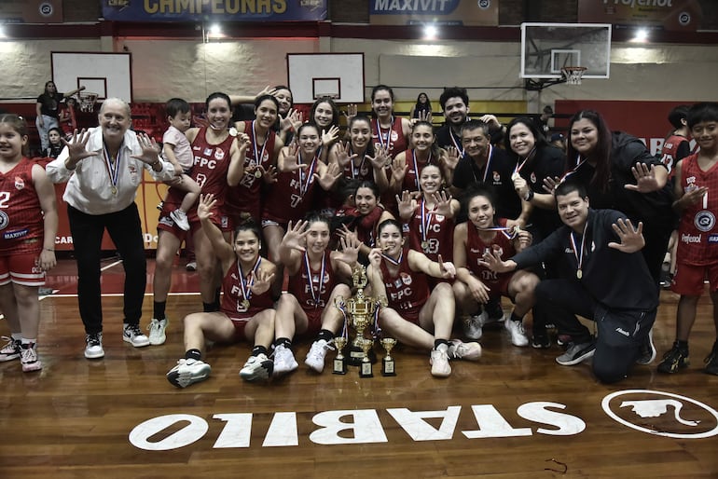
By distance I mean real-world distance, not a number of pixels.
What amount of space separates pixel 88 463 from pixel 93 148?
2163 millimetres

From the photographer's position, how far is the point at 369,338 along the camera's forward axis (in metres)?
4.10

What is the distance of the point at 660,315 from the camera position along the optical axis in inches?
193

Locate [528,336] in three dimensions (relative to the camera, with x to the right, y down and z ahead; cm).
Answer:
(132, 76, 421)

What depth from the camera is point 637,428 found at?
8.91 feet

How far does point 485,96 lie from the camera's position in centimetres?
1384

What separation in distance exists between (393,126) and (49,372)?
3383 mm

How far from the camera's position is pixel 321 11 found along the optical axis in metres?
12.8

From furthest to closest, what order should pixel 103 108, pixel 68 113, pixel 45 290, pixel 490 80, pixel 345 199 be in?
pixel 490 80
pixel 68 113
pixel 45 290
pixel 345 199
pixel 103 108

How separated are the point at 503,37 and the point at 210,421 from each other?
13.2m

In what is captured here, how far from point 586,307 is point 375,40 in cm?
1119

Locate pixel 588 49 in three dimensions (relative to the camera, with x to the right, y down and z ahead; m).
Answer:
(5.23, -4.32, 12.27)

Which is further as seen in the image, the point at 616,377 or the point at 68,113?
the point at 68,113

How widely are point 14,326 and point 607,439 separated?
3.86 meters

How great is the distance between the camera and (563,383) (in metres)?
3.31

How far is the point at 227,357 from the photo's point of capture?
12.7ft

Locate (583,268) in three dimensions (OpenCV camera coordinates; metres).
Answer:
(1.45, 0.19, 3.49)

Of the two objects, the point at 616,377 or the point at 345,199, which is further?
the point at 345,199

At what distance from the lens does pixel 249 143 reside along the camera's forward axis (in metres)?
4.19

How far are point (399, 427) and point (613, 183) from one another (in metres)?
2.22

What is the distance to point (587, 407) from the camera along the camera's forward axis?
2963 mm

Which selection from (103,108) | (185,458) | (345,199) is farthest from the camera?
(345,199)

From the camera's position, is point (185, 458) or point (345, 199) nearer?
point (185, 458)
